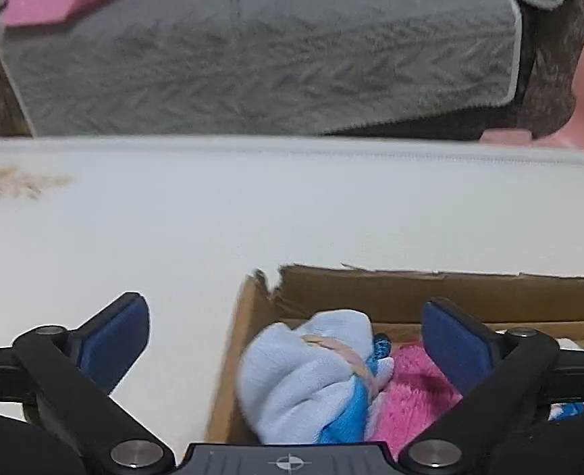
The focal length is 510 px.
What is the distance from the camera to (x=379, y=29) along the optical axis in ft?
2.951

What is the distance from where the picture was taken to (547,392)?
8.2 centimetres

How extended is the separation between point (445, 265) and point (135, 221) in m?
0.207

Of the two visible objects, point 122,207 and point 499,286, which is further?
point 122,207

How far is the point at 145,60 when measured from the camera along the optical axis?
38.09 inches

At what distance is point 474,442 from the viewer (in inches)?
2.50

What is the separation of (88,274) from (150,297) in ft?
0.162

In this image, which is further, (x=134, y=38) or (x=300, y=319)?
(x=134, y=38)

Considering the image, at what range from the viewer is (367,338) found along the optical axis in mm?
200

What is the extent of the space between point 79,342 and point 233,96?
0.972 meters

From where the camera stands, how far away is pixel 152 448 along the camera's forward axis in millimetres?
63

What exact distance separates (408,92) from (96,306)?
85.5 cm

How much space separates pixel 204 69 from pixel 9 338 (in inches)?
32.11

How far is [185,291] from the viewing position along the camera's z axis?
11.58 inches

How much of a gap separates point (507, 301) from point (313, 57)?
814 millimetres

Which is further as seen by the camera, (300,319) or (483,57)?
(483,57)

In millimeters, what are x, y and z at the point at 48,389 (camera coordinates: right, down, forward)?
(-40, 26, 74)

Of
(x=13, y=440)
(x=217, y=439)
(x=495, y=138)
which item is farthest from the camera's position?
(x=495, y=138)

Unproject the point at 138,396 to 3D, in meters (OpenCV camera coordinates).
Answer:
(-0.078, 0.083, 0.244)

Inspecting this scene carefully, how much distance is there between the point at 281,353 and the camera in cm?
19.0

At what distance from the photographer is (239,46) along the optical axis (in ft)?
3.086

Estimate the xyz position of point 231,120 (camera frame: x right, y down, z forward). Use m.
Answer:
(-0.128, -0.248, 1.056)

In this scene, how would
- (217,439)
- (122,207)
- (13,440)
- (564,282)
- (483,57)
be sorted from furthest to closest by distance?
(483,57) → (122,207) → (564,282) → (217,439) → (13,440)
